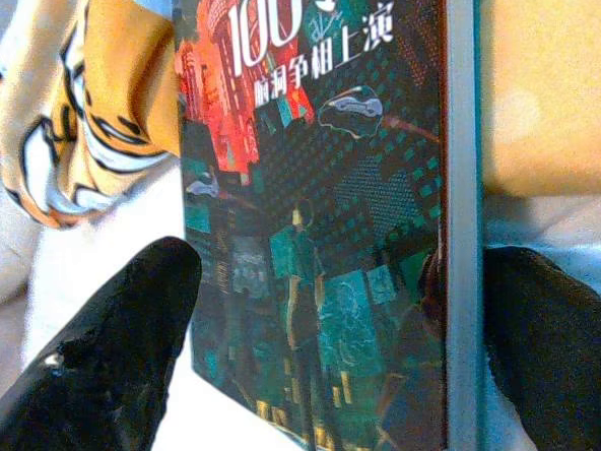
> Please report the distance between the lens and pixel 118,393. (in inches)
The depth is 2.5 in.
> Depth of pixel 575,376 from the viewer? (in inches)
Roughly 2.6 in.
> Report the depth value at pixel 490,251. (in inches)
Its depth is about 3.5 in.
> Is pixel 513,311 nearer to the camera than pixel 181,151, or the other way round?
Pixel 513,311 is the nearer one.
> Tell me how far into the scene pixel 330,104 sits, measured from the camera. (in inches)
Around 4.0 in.
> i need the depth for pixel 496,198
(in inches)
Pixel 496,198 sits about 3.9 in away.
